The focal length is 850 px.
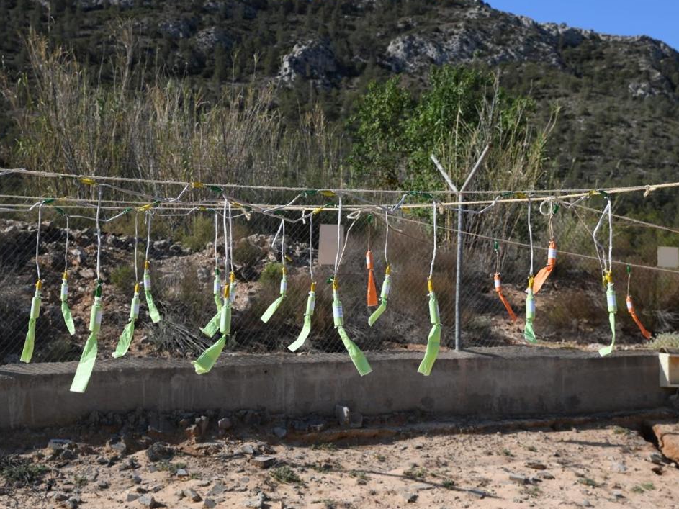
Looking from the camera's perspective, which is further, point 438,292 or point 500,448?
point 438,292

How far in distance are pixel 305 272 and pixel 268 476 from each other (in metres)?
3.51

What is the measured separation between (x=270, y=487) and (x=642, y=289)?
22.9 feet

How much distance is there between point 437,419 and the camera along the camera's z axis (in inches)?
304

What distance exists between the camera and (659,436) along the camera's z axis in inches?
318

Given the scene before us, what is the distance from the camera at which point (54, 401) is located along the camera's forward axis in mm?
6626

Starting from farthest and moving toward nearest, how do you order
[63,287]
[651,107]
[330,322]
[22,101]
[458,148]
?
[651,107] > [22,101] > [458,148] > [330,322] > [63,287]

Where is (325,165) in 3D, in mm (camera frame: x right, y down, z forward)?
(-200, -1242, 11836)

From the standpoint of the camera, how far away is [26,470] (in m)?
5.94

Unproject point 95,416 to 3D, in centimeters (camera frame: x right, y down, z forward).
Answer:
(-192, 127, 670)

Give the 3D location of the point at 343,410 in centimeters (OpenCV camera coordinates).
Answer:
(3, 134, 734)

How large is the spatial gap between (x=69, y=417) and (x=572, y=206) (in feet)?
13.7

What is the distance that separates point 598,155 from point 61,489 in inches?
1063

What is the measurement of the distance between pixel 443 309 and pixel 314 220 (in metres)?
2.08

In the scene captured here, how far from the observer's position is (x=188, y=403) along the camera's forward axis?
705 cm

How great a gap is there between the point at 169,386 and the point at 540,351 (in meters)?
3.64

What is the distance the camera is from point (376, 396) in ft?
25.0

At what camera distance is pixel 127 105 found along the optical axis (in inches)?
485

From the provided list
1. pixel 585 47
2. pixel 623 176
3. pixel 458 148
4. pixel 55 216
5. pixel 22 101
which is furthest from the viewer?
pixel 585 47

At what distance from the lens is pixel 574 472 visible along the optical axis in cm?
686

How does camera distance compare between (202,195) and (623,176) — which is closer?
(202,195)

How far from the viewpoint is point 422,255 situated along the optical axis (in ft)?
32.3

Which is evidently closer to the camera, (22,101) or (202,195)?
(202,195)
